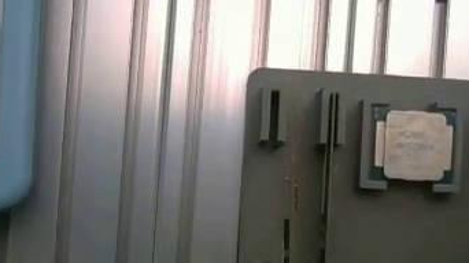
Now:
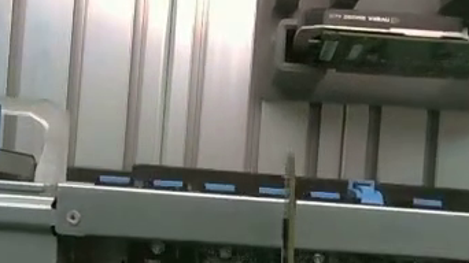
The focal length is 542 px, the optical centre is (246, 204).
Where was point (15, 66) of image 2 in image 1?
out of view
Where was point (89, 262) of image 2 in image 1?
out of view
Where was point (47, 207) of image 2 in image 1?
out of view
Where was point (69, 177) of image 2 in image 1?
out of view
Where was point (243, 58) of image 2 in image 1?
out of view
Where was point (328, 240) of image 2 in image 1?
out of view
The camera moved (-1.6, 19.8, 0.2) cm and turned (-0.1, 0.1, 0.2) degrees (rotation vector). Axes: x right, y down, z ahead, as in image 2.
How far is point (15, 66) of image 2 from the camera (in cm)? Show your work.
Same point in image 1: out of view, so can't triangulate
Depth by eye ≈ 34.7 cm
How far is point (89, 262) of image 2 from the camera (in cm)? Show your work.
Same point in image 1: out of view, so can't triangulate
Depth by eye ≈ 23.8 cm
